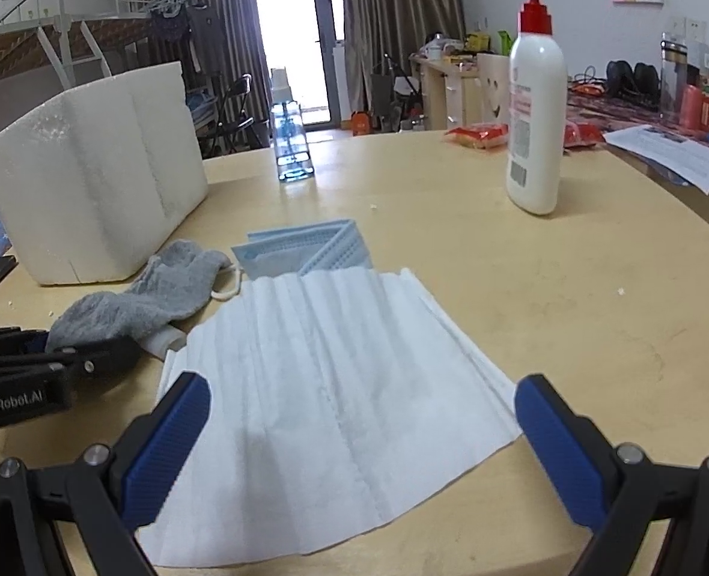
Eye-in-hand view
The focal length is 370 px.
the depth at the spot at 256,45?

approximately 2.941 metres

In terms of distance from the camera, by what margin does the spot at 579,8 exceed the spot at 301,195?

approximately 0.649 metres

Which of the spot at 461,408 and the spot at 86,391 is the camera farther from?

the spot at 86,391

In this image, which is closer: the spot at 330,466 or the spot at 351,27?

the spot at 330,466

